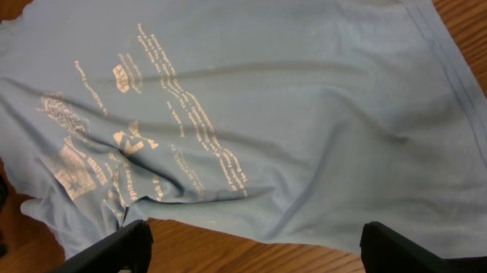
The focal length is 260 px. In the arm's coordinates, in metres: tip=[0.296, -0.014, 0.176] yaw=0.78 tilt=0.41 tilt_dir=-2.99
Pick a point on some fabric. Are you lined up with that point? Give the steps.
Fabric: at (268, 118)
Spot straight below the gripper: (316, 140)
Gap right in the picture ~ -0.052 m
Gap up in the picture ~ 0.020 m
Picture right, in the arm's axes = (cos(yaw), sin(yaw)) = (cos(0.78), sin(0.78)) = (0.711, 0.703)
Picture up, in the arm's axes = (-sin(yaw), cos(yaw)) = (-0.703, 0.711)
Move = gap right * picture right + gap up * picture up = -0.052 * (0.711, 0.703) + 0.020 * (-0.703, 0.711) = (-0.051, -0.022) m
Target = tip + move = (0.296, -0.014) + (-0.051, -0.022) = (0.245, -0.036) m
Distance to move = sqrt((-0.051)**2 + (-0.022)**2) = 0.056 m
Lined up (within 0.02 m)? 0.056 >= 0.02, so no
